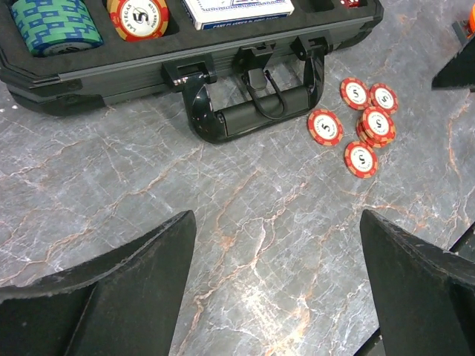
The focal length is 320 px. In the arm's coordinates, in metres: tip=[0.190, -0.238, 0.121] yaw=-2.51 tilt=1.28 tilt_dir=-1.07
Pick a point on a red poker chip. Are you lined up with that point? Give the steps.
Red poker chip: pixel (326, 129)
Going straight down, the gripper lands at: (221, 252)
Error right in the picture ≈ 0.096 m
Error up in the picture ≈ 0.124 m
Picture right, in the arm's axes = (cos(yaw), sin(yaw)) = (cos(-2.51), sin(-2.51)) = (-0.807, -0.590)
Picture up, in the arm's axes = (-sin(yaw), cos(yaw)) = (0.590, -0.807)
Move = error right × picture right + error up × picture up = 0.096 × (-0.807, -0.590) + 0.124 × (0.590, -0.807) = (-0.004, -0.157) m
Target = tip + move = (0.190, -0.238) + (-0.004, -0.157) = (0.186, -0.395) m
Distance to move = √((-0.004)² + (-0.157)²) = 0.157 m
Lined up (within 0.02 m)? 0.157 ≥ 0.02, so no
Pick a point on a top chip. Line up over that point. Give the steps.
Top chip: pixel (384, 99)
Going straight down, the gripper lands at: (221, 252)
Error right in the picture ≈ 0.175 m
Error up in the picture ≈ 0.179 m
Picture right, in the arm's axes = (cos(yaw), sin(yaw)) = (cos(-2.51), sin(-2.51)) = (-0.807, -0.590)
Picture up, in the arm's axes = (-sin(yaw), cos(yaw)) = (0.590, -0.807)
Move = error right × picture right + error up × picture up = 0.175 × (-0.807, -0.590) + 0.179 × (0.590, -0.807) = (-0.036, -0.248) m
Target = tip + move = (0.190, -0.238) + (-0.036, -0.248) = (0.154, -0.486) m
Distance to move = √((-0.036)² + (-0.248)²) = 0.251 m
Already lined up (within 0.02 m)? 0.251 ≥ 0.02, so no
